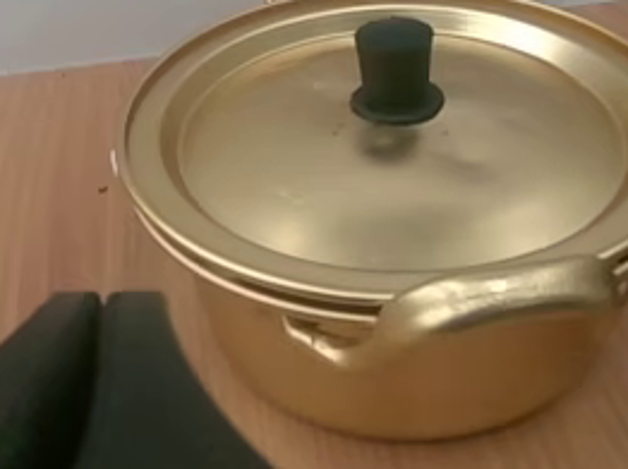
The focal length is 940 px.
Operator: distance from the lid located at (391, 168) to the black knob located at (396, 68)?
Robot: 3.0 cm
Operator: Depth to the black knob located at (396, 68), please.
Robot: 27.1 cm
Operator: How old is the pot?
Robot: The photo can't show how old the pot is.
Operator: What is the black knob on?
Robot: The black knob is on top of the pot's lid.
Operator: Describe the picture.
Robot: A gold-colored metal pot with a black-knobbed lid sits on a wood-grain surface, with dark gripper fingers in the lower left corner.
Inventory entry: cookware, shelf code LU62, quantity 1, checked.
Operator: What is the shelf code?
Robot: LU62
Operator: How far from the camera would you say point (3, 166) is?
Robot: 41.3 cm
